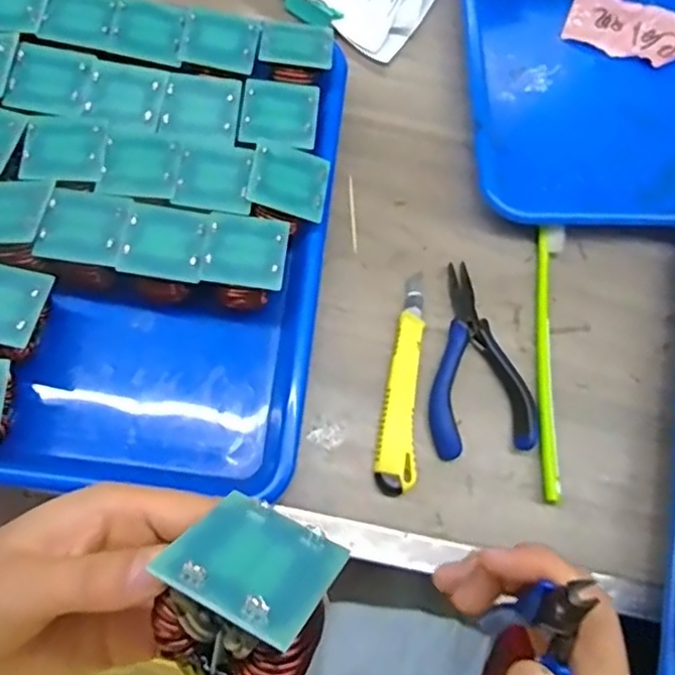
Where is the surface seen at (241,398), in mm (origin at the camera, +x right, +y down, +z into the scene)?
(-58, 37, 391)

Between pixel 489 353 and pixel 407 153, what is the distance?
0.163m

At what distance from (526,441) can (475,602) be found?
7.10 inches

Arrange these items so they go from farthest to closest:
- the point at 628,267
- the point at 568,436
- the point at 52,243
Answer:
the point at 628,267 → the point at 568,436 → the point at 52,243

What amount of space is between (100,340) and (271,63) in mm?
209

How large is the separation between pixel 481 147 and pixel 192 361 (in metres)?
0.246

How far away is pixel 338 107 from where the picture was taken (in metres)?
0.441

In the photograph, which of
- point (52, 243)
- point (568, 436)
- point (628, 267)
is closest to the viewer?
point (52, 243)

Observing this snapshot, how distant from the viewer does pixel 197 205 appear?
38.4 cm

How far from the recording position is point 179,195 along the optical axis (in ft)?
1.262

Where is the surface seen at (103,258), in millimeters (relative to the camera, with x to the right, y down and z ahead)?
(-133, -45, 366)

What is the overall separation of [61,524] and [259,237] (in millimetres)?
209

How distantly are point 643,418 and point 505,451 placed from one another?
9.6cm

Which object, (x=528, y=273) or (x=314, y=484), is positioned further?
(x=528, y=273)

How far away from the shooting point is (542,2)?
0.526 m

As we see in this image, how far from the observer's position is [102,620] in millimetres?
228

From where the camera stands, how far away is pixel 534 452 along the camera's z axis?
40.4cm

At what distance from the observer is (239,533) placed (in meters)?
0.197

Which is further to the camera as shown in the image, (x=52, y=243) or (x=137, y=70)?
(x=137, y=70)

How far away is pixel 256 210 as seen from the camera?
38.8 cm

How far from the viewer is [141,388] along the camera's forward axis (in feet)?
1.268

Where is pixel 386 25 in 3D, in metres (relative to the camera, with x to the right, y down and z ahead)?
(0.037, -0.234, 0.484)

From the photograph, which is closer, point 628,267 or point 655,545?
point 655,545
